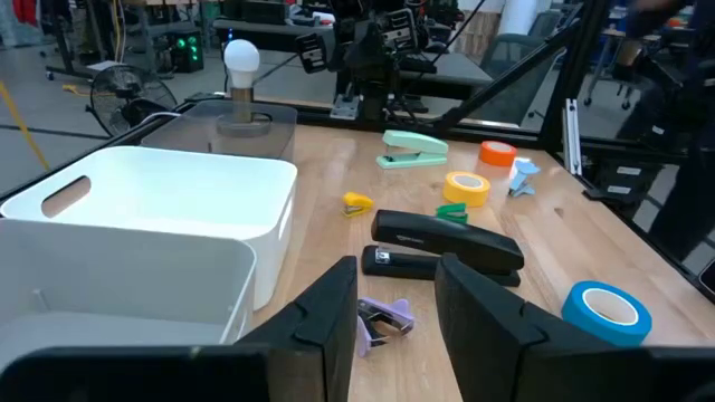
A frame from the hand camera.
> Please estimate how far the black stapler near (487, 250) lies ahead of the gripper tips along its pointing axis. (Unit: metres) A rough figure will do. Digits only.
0.20
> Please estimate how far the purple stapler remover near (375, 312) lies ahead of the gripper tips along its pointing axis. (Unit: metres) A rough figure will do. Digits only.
0.14
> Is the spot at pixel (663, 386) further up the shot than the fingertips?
Nope
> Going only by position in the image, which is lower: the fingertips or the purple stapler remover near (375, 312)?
The purple stapler remover near (375, 312)
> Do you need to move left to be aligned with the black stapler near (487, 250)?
Nope
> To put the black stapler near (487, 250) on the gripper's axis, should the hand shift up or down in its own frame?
down
